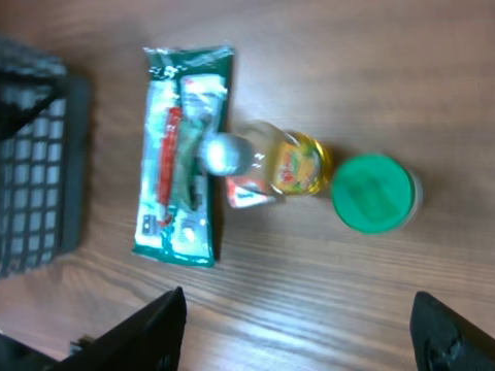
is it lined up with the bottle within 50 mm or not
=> yes
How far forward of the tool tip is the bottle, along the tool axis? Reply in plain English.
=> 184 mm more.
